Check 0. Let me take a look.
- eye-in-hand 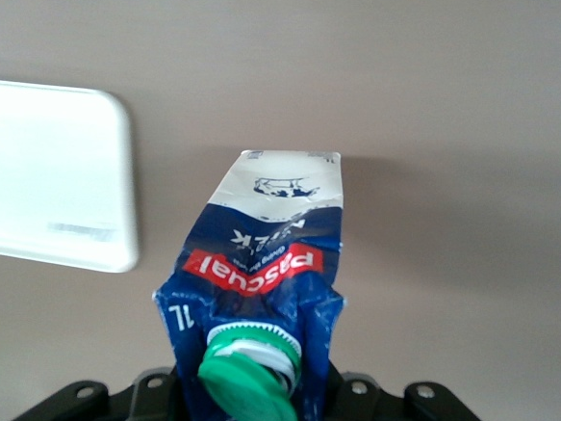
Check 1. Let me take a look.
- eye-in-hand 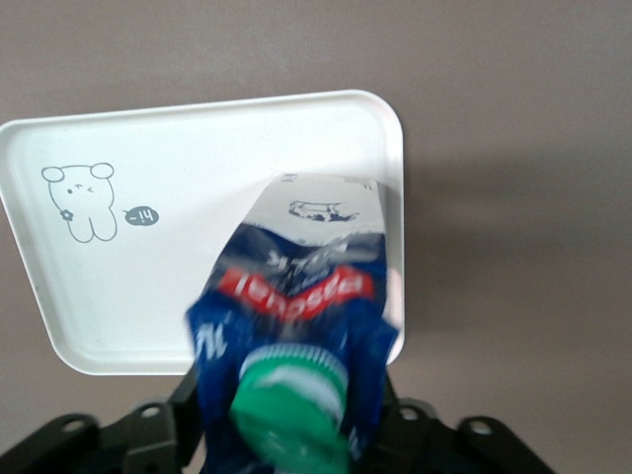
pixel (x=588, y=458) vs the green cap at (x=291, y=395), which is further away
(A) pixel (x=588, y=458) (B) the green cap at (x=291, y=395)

A

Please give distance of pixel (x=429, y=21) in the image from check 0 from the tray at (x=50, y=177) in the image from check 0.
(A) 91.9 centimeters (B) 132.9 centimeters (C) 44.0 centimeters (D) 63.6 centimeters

C

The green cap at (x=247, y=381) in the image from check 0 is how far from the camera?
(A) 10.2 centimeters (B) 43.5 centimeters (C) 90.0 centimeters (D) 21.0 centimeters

A

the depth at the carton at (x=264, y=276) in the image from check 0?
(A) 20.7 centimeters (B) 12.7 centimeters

B

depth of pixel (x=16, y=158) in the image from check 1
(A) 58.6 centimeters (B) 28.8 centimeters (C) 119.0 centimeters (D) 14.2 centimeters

B

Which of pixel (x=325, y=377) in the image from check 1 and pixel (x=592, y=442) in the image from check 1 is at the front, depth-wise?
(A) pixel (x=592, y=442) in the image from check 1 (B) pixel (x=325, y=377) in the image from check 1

B

